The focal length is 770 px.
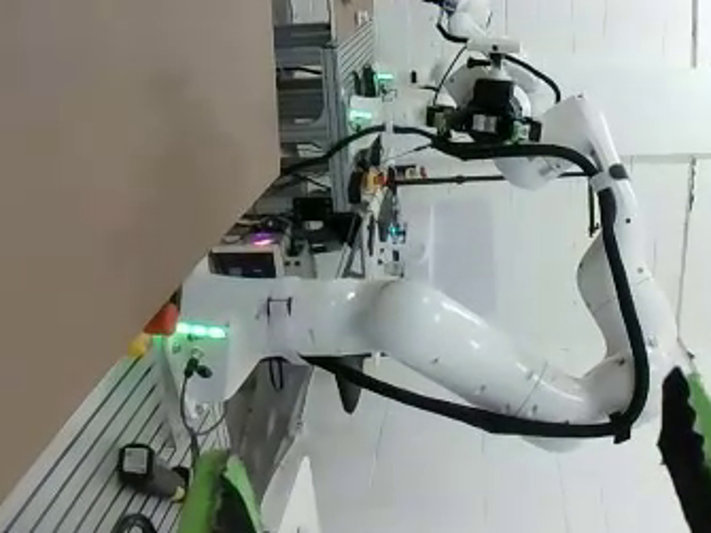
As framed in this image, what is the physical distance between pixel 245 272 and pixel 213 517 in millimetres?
2925

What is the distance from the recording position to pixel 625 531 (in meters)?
3.455

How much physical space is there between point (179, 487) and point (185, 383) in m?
0.147

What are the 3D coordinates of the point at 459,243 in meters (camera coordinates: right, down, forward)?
(0.409, -0.090, 3.007)

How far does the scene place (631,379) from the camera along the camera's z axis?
3.283ft

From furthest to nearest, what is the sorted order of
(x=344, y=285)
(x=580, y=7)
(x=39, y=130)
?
(x=580, y=7) → (x=344, y=285) → (x=39, y=130)

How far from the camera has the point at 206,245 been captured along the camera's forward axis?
2.790 feet

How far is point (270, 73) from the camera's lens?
109.5 centimetres

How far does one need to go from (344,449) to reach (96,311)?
3863 millimetres

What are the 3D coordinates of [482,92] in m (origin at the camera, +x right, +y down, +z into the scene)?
(0.178, -0.243, 1.047)

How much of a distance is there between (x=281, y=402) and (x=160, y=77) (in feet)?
12.214

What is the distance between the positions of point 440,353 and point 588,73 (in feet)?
12.262

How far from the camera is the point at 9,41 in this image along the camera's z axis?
45.1 centimetres

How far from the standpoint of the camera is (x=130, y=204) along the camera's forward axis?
0.655 meters

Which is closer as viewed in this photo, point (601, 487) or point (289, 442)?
point (601, 487)

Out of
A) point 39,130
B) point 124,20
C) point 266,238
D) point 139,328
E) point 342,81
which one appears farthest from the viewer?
point 266,238

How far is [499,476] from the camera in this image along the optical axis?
3.954 meters

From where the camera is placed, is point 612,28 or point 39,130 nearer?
point 39,130

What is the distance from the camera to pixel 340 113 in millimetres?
2577

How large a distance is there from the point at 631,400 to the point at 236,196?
59.3 cm

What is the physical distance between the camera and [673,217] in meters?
4.549

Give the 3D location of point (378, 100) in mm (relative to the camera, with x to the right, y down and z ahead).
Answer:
(85, -614, 2812)

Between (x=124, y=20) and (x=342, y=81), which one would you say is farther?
(x=342, y=81)
